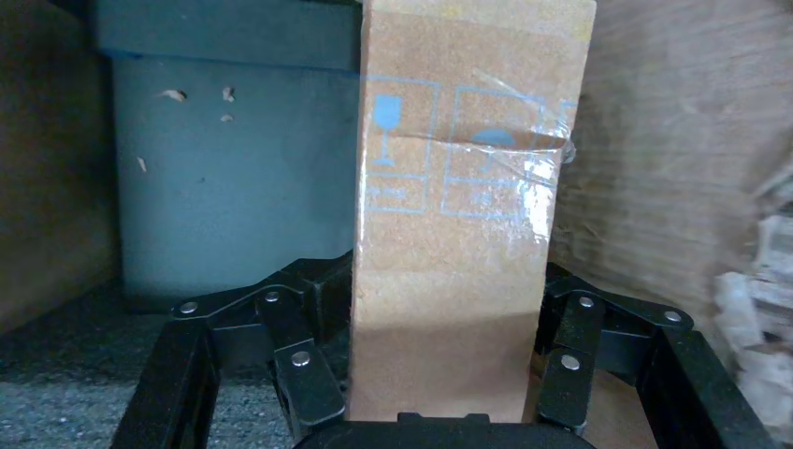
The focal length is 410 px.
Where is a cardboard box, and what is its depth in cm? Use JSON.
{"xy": [471, 65], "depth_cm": 10.1}
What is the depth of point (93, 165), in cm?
27.1
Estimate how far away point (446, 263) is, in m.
0.110
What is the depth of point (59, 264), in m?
0.266
